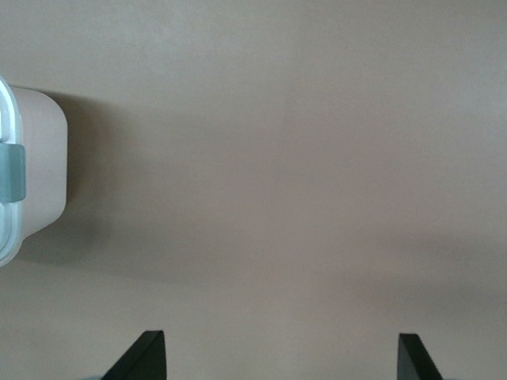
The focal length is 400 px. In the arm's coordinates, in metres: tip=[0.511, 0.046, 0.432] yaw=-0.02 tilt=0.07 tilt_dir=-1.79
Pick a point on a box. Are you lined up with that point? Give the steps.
Box: pixel (24, 177)
Spot straight below the gripper: (306, 185)
Gap right in the image ≈ -0.310 m
Gap up in the image ≈ 0.038 m
Image right, in the arm's axes = (cos(yaw), sin(yaw)) = (cos(-0.02), sin(-0.02)) = (1.000, -0.020)
Image up, in the arm's axes = (-sin(yaw), cos(yaw)) = (0.020, 1.000)
Move = gap right × image right + gap up × image up = -0.310 × (1.000, -0.020) + 0.038 × (0.020, 1.000) = (-0.309, 0.044) m
Goal = tip + move = (0.511, 0.046) + (-0.309, 0.044) = (0.202, 0.090) m
Length of the move = √((-0.309)² + 0.044²) = 0.312 m
Lined up (within 0.02 m)? 0.312 ≥ 0.02, so no
